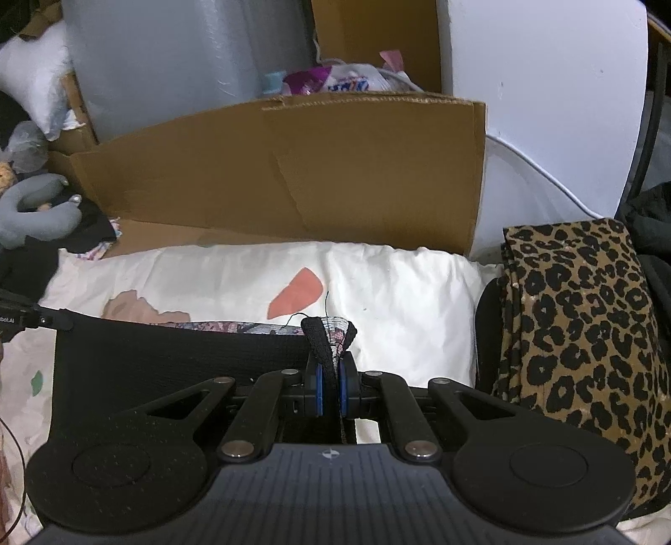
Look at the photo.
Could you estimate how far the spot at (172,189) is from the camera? Approximately 0.518 metres.
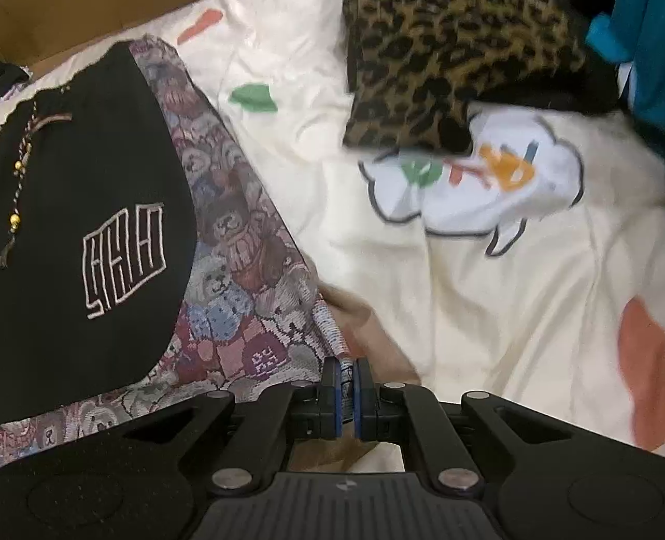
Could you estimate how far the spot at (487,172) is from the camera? Approximately 0.238 metres.
